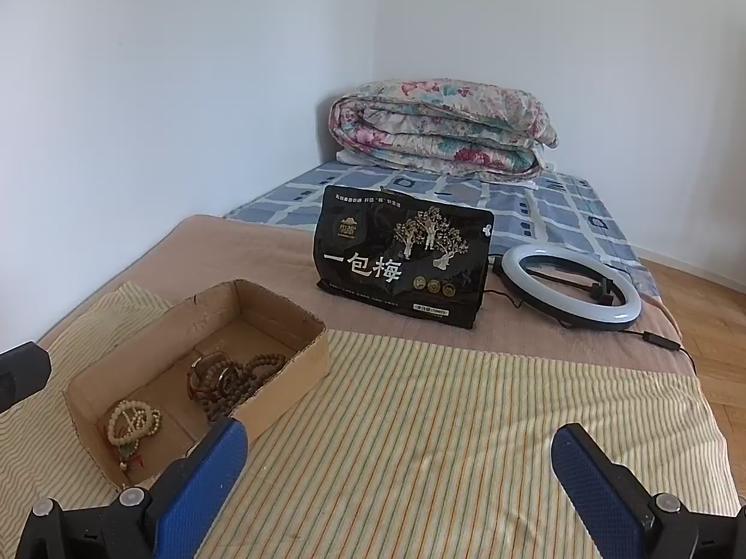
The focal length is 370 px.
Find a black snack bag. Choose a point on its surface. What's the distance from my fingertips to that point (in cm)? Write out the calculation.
Where the fingertips would meet: at (399, 415), depth ≈ 12.9 cm
Black snack bag: at (401, 253), depth ≈ 47.2 cm
Forward = object depth - fingertip depth = 47.2 - 12.9 = 34.3 cm
Right of the fingertips ≈ 0.5 cm
Down from the fingertips ≈ -11.5 cm
Total distance = √(forward² + right² + down²) = √(34.3² + 0.5² + (-11.5)²) = 36.2 cm
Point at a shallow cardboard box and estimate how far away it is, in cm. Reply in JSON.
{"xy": [238, 317], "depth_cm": 44.9}
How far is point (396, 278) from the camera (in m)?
0.479
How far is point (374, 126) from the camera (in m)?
1.104
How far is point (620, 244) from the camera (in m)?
0.816
